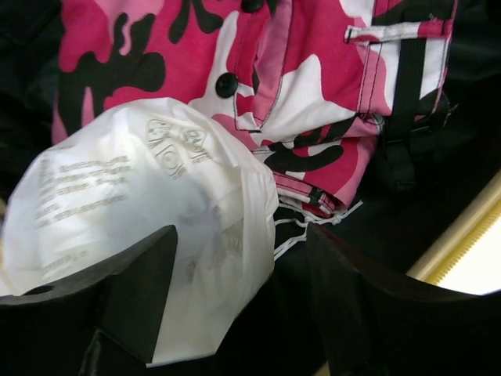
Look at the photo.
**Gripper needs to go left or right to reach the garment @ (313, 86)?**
Right!

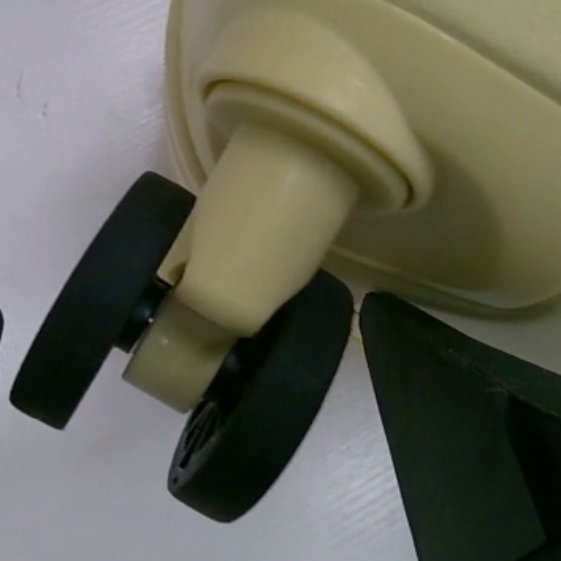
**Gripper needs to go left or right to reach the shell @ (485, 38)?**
Right!

